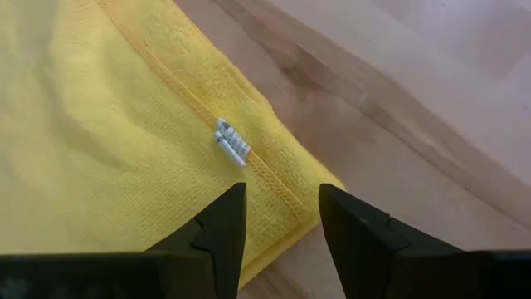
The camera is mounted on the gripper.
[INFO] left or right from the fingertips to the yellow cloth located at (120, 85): left
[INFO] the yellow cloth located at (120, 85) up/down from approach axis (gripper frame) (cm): up: 3.7
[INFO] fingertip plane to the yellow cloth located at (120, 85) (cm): 4.8
